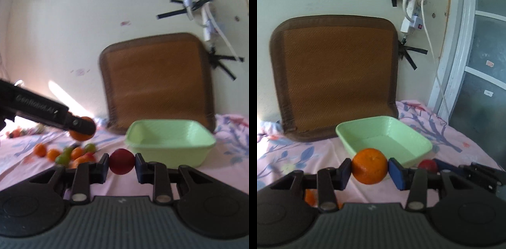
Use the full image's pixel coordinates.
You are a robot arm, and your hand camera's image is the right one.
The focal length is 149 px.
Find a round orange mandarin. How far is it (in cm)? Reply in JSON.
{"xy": [369, 166], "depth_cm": 13.5}
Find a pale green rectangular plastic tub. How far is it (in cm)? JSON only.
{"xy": [420, 142], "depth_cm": 33.9}
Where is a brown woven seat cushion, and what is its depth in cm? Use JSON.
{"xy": [335, 79], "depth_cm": 39.6}
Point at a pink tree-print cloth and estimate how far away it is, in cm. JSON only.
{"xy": [269, 159], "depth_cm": 26.0}
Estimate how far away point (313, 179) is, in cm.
9.2
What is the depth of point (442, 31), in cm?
51.4
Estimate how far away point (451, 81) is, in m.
0.589
